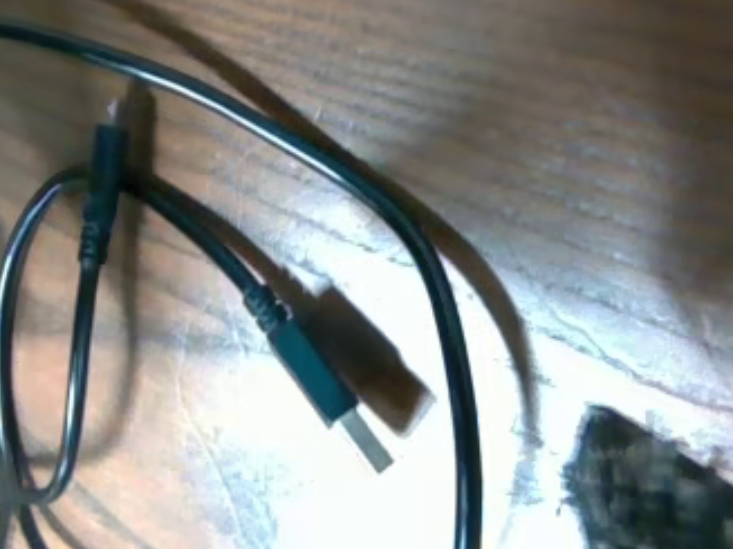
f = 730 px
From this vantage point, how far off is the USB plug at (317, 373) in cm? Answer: 14.0 cm
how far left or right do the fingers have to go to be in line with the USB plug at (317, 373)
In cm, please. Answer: right: 0.9 cm
